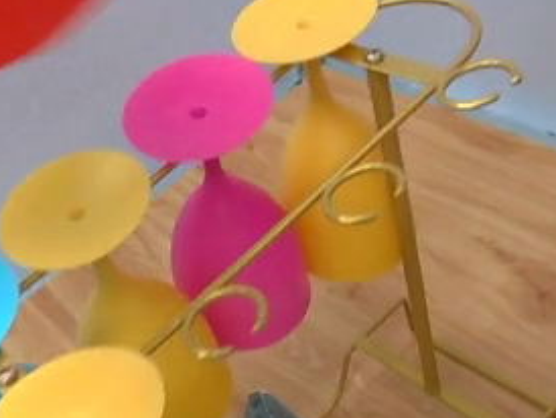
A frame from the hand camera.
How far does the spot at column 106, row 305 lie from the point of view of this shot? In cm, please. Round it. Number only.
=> 39
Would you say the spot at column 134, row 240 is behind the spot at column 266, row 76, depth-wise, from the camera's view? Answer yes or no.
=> Yes
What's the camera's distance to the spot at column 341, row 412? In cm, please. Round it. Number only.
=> 65
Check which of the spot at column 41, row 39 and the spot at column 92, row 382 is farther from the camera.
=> spot at column 92, row 382
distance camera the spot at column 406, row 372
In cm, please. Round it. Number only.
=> 60
